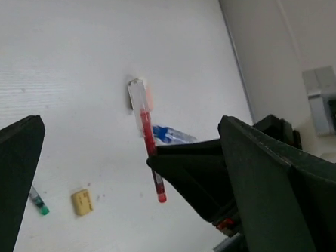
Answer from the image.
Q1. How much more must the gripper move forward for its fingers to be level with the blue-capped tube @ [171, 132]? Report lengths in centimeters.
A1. approx. 21.4 centimetres

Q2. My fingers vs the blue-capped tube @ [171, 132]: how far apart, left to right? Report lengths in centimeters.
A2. right by 6.2 centimetres

